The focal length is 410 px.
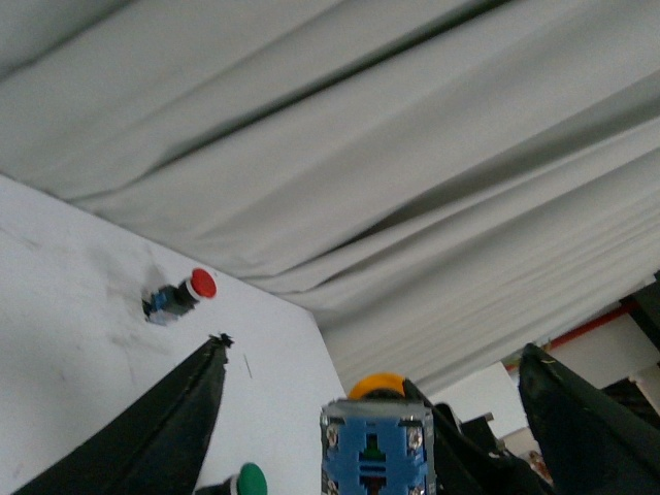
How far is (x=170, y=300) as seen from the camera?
448 millimetres

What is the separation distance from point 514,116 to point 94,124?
49.6cm

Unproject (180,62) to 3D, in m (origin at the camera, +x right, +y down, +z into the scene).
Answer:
(-0.111, -0.142, 0.304)

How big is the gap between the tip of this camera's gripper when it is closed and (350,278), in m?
0.741

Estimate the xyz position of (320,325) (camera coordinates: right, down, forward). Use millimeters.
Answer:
(-25, 185, 1063)

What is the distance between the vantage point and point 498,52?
437 millimetres

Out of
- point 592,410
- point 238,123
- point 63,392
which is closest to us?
point 592,410

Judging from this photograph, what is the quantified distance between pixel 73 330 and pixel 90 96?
199 millimetres

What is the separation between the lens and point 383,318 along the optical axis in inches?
40.92

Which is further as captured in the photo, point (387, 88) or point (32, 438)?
point (387, 88)

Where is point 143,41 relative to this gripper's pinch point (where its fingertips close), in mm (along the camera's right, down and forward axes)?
(-139, -169, 183)

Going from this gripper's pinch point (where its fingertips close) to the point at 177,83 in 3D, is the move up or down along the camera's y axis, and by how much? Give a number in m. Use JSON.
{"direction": "up", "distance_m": 0.154}

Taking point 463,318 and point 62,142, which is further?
point 463,318

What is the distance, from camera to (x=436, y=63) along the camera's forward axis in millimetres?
418

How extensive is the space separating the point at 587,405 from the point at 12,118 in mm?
403

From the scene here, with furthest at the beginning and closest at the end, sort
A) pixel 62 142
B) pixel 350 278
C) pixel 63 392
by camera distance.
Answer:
pixel 350 278 → pixel 62 142 → pixel 63 392

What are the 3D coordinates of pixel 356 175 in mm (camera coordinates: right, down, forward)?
(36, -105, 559)

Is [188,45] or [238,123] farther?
[238,123]

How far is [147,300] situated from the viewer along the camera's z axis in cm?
47.0

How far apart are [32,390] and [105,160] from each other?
0.671ft

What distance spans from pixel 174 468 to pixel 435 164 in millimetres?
568

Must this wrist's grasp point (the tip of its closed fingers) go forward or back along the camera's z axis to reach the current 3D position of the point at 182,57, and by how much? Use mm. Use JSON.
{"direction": "forward", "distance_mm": 199}

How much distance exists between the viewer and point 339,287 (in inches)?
34.18

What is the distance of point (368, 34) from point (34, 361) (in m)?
0.373

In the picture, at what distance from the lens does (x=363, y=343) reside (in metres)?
1.067

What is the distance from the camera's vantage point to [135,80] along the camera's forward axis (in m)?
0.307

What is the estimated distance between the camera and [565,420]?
0.267 ft
